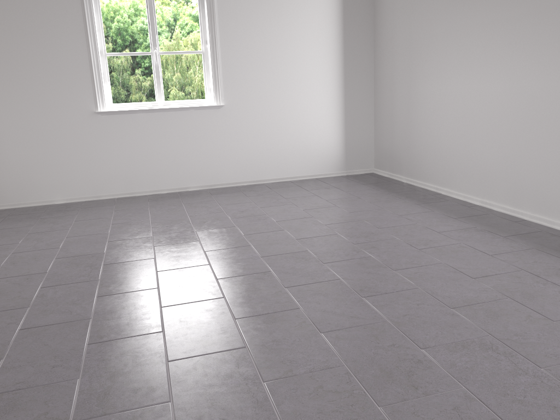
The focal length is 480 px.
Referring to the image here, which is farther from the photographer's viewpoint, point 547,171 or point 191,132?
point 191,132

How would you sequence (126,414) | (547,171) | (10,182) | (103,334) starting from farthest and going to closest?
(10,182) > (547,171) > (103,334) > (126,414)

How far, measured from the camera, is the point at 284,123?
5210 millimetres

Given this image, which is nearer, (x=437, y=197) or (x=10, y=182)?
(x=437, y=197)

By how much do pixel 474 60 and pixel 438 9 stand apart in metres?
0.68

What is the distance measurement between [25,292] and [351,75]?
3.97 m

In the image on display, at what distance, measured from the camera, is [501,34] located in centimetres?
347

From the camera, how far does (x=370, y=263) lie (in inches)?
107

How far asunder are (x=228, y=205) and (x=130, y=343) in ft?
8.00

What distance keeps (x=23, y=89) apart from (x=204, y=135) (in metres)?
1.70

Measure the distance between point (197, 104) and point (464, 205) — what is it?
2.84 m

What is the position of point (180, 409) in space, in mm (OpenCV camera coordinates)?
(-314, 626, 1524)

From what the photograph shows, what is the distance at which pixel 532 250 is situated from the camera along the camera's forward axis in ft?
9.14

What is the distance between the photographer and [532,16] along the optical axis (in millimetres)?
3188

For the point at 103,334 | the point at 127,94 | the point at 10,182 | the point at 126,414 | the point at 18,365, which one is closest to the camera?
the point at 126,414

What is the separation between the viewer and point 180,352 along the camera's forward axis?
6.11 feet

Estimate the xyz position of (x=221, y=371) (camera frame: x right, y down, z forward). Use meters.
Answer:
(-0.21, 0.57, 1.72)

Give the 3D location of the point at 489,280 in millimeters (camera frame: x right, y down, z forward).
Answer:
(1035, 348, 2400)

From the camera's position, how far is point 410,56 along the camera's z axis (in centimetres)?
464

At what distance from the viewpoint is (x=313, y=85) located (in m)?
5.21

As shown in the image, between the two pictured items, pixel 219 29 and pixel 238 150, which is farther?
pixel 238 150

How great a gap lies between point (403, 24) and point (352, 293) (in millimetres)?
3331

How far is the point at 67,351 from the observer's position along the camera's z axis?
1.91 metres
